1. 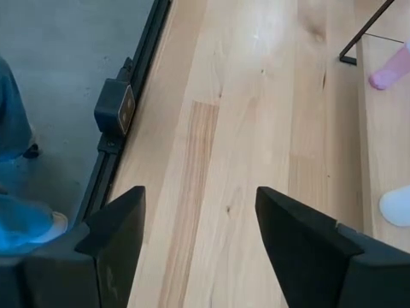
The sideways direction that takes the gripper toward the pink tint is right.
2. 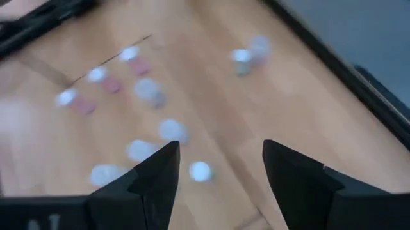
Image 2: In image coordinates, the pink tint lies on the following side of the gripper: left.
